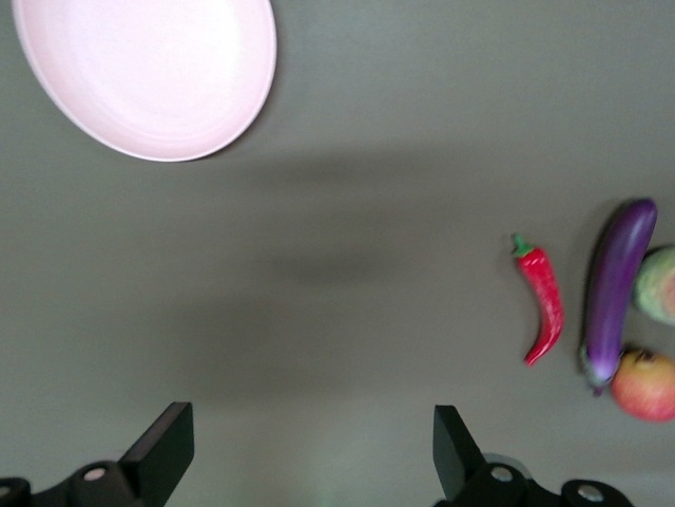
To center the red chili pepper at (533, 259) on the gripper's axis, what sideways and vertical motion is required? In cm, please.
right: 20.9, then up: 3.8
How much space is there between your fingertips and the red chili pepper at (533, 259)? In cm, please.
33.8
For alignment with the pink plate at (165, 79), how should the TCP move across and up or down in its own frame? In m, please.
left: 0.144, then up: 0.200
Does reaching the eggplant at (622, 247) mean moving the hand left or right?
right
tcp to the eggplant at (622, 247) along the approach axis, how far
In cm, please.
25.5
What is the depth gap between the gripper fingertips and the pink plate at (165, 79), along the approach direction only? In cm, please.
20.9
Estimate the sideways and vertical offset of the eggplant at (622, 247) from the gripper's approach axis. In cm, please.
right: 29.7, then up: 5.1
